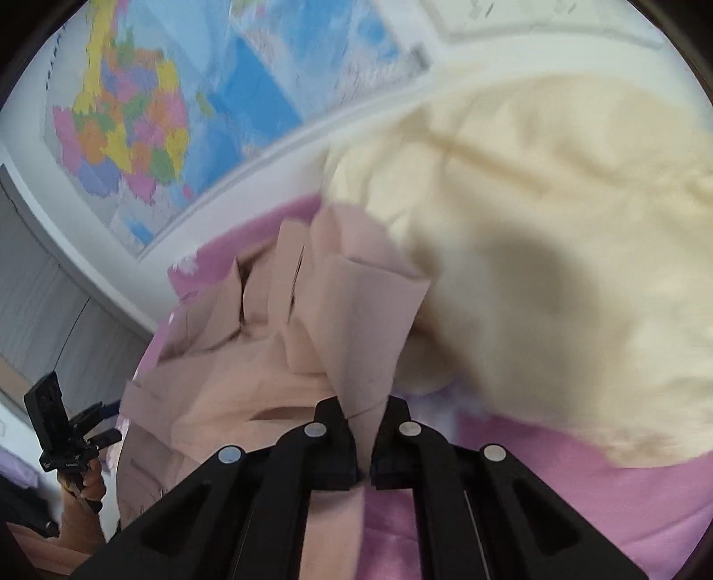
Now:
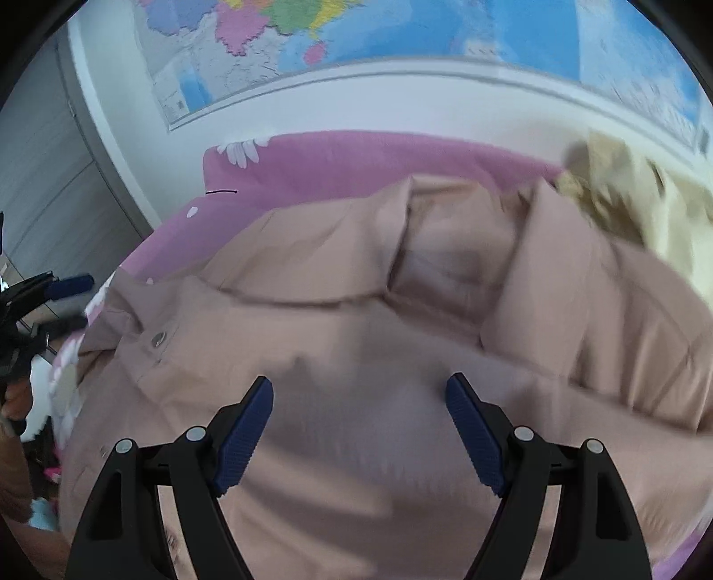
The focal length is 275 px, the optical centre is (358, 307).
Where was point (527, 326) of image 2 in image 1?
[279, 312]
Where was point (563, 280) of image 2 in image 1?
[290, 277]
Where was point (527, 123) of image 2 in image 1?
[298, 172]
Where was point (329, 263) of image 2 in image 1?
[221, 321]
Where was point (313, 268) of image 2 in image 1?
[215, 327]
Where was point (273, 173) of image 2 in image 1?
[209, 272]
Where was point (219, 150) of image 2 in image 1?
[174, 267]
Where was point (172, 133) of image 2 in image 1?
[141, 262]
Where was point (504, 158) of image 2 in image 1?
[300, 203]
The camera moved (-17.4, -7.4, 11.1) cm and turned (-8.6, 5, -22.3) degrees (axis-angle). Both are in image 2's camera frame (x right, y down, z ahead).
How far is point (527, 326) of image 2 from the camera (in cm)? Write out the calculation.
In image 1: (279, 312)
Lens distortion: too large to triangulate
Estimated depth ≈ 12.6 cm
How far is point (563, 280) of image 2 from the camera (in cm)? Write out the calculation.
In image 1: (290, 277)
Lens distortion: too large to triangulate
Estimated depth ≈ 12.0 cm
